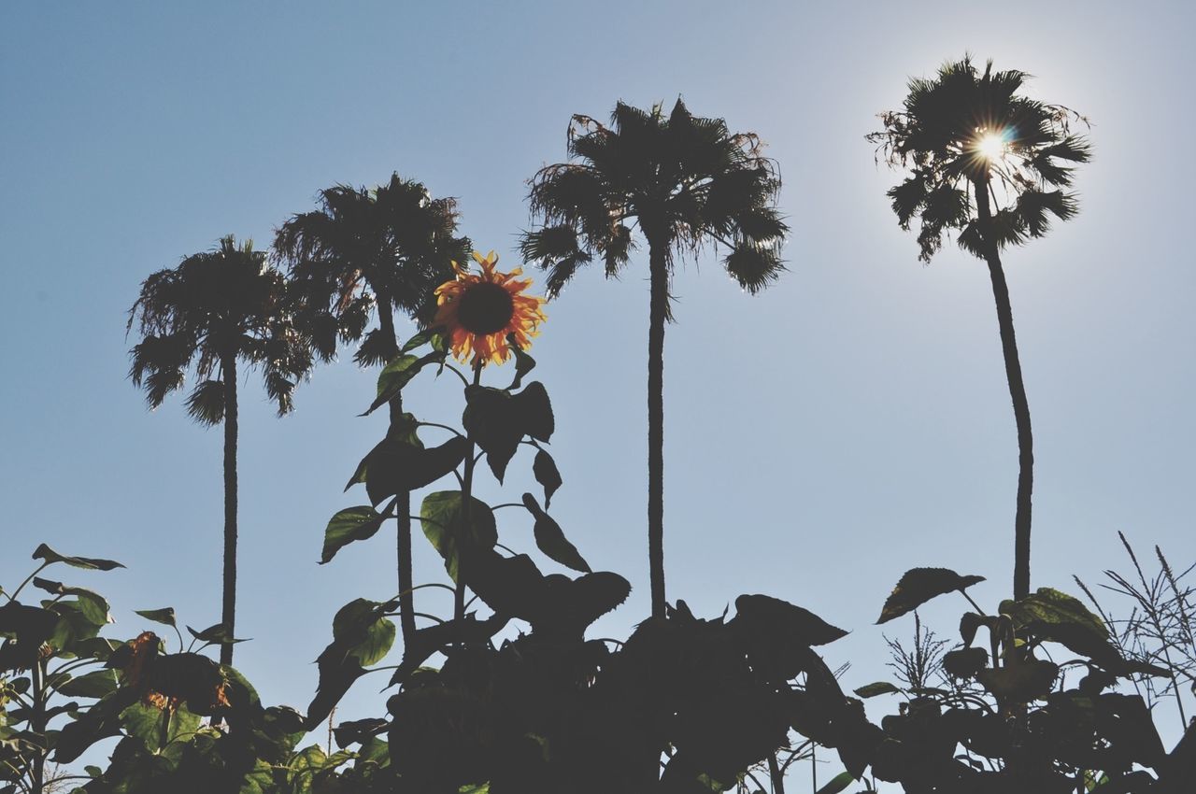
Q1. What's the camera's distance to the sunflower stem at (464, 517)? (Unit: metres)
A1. approximately 3.324 metres

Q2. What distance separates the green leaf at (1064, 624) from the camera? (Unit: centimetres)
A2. approximately 282.3 centimetres

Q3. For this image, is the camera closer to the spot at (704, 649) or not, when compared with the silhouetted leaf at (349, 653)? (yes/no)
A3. yes

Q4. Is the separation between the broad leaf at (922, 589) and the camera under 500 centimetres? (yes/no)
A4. yes

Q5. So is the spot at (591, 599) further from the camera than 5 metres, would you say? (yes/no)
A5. no

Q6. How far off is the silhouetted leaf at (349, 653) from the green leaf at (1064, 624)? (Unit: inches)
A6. approximately 56.7 inches

